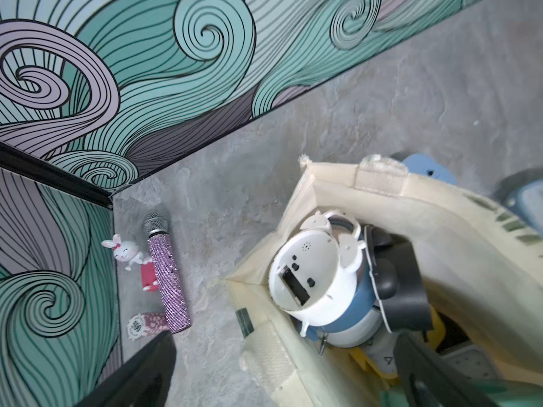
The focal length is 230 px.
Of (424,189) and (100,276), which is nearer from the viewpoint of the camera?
(424,189)

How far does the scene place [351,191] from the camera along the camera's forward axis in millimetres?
209

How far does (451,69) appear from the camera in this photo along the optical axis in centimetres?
46.2

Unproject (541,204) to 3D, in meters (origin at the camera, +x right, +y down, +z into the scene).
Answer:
(0.411, 0.000, 0.323)

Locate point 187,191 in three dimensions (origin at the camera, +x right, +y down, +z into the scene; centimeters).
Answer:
(-20.0, -2.7, 56.3)

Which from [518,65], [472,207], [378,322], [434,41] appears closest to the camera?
[472,207]

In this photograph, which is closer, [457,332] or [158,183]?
[457,332]

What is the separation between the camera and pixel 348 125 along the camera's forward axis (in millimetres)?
490

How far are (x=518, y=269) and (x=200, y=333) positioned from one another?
45.7cm

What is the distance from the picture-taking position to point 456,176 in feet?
1.283

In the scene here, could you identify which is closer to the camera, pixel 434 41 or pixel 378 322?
pixel 378 322

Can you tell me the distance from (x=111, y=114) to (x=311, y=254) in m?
0.490

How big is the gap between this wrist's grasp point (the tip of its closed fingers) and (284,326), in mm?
134

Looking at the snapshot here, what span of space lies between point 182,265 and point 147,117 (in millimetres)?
307

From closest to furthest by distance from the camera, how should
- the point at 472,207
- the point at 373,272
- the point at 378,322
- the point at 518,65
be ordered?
the point at 472,207
the point at 373,272
the point at 378,322
the point at 518,65

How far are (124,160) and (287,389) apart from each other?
595 millimetres

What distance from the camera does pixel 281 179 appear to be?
19.50 inches

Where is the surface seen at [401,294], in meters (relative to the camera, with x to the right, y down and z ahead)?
(0.125, 0.082, 0.210)

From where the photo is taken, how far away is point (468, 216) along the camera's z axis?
159mm

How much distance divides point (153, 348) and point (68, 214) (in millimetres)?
584

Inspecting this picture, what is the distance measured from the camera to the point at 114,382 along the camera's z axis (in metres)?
0.067

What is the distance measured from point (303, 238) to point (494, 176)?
0.380 m

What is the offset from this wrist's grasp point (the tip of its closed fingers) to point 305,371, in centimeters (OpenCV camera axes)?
(2.4, 8.2, 9.6)

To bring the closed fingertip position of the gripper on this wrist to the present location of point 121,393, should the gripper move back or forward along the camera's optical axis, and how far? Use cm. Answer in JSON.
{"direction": "back", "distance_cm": 2.9}

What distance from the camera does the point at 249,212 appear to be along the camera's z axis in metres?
0.492

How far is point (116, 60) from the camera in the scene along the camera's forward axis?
0.412 metres

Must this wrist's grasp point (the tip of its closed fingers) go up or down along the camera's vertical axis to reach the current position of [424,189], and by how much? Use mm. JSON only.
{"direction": "up", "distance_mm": 62}
